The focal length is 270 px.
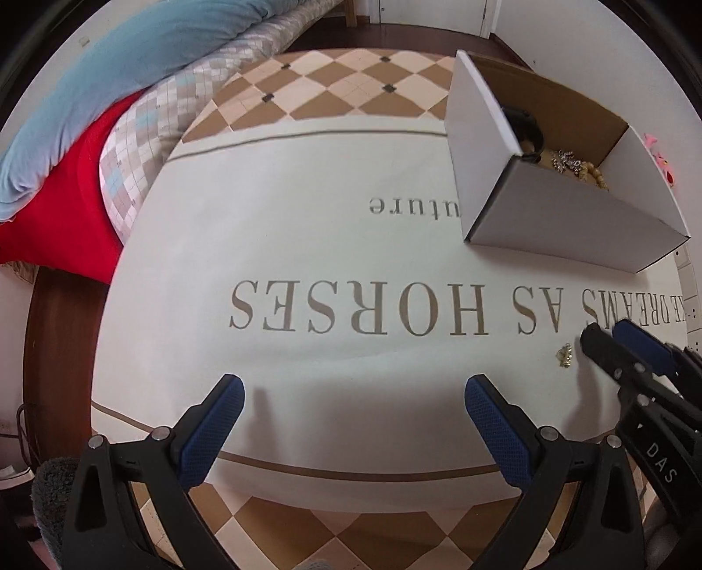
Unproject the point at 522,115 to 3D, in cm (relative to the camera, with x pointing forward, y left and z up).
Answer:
(13.9, -13.0, 13.9)

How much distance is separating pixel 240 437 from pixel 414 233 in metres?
0.15

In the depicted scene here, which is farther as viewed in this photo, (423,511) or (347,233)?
(347,233)

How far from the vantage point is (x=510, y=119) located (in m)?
0.14

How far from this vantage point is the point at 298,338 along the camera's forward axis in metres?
0.14

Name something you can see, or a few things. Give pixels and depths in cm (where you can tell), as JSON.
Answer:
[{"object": "red cloth", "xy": [62, 197]}, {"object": "checked quilt", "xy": [176, 101], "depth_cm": 21.8}, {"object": "blue pillow", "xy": [110, 75]}, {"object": "box", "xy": [566, 215], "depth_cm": 9.9}, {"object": "small jewel", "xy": [565, 355], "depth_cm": 12.1}]

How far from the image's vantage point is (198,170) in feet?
0.59

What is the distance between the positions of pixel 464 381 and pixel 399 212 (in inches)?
4.04

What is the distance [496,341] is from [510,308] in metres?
0.02

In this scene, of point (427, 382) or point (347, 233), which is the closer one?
point (427, 382)

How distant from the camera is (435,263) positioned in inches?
5.63

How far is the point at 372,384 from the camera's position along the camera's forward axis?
12.7 cm

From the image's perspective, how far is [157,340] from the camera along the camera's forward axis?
0.14 metres

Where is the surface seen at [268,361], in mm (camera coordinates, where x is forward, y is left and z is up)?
(133, 44, -33)

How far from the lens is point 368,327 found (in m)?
0.14

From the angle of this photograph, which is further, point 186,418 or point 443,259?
point 443,259

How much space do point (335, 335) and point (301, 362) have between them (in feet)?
0.07

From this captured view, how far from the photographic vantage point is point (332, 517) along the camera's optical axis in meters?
0.11
